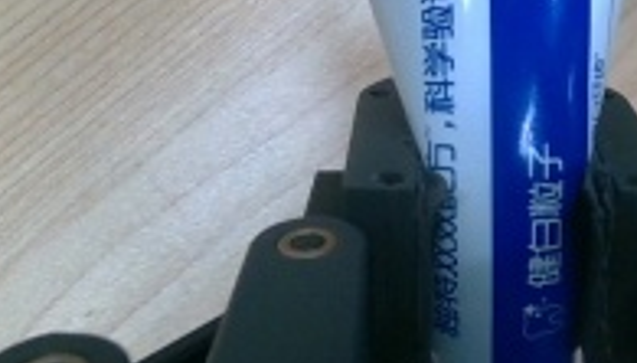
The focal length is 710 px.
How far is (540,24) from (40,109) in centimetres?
13.1

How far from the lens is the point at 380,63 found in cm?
17.2

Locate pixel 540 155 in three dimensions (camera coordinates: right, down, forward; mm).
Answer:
(27, -3, 82)

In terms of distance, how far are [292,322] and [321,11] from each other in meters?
0.121

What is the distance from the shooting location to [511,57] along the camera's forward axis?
3.12 inches

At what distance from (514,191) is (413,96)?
17 millimetres

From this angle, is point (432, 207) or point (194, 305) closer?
point (432, 207)

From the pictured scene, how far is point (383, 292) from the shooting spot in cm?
8.3

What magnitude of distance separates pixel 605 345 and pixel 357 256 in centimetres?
3.3

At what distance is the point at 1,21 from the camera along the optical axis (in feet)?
0.585

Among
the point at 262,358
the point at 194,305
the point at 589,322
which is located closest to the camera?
the point at 262,358

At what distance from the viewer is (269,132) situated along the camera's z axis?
17.1 cm

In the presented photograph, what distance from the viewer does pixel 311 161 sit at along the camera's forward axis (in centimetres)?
16.9

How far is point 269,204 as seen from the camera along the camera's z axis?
6.65 inches

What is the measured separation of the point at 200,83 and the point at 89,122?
26 millimetres

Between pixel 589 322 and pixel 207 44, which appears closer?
pixel 589 322

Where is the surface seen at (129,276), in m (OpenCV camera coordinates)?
(-0.041, 0.021, 0.169)

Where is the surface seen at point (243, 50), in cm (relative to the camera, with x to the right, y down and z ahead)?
(-1.7, -3.2, 17.4)

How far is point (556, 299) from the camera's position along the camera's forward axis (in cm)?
8.5

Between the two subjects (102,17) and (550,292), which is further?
(102,17)

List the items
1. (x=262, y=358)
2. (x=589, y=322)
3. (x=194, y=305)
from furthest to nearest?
(x=194, y=305), (x=589, y=322), (x=262, y=358)

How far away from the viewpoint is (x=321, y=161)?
16.9cm
